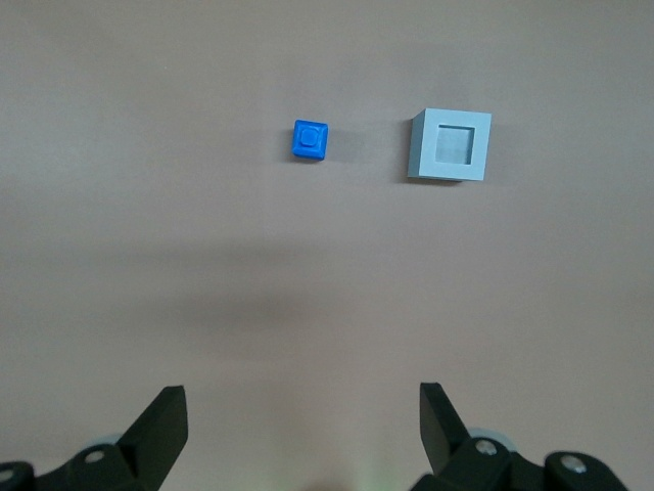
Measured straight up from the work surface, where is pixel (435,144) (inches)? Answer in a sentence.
It's 2.9 inches up.
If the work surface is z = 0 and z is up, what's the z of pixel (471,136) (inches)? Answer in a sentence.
Its height is 2.8 inches.
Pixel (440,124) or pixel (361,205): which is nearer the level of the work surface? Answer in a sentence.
It's pixel (361,205).
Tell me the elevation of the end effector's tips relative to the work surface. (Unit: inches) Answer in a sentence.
The drop is 18.9 inches.
